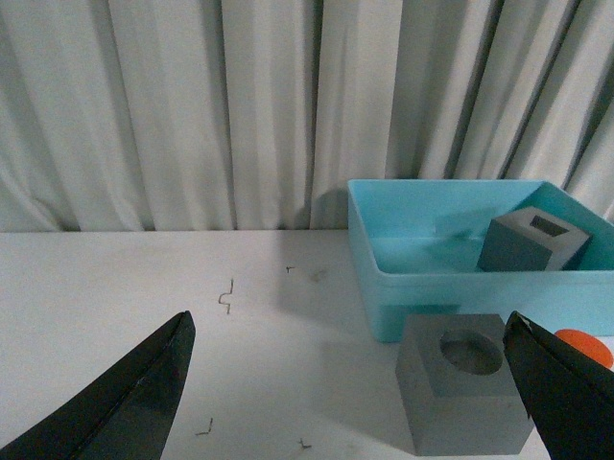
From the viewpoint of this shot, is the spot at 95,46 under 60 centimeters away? Yes
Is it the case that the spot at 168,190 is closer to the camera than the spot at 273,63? No
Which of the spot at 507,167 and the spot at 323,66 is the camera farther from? The spot at 507,167
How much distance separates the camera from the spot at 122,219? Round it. 60 centimeters
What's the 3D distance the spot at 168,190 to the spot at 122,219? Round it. 9 centimeters
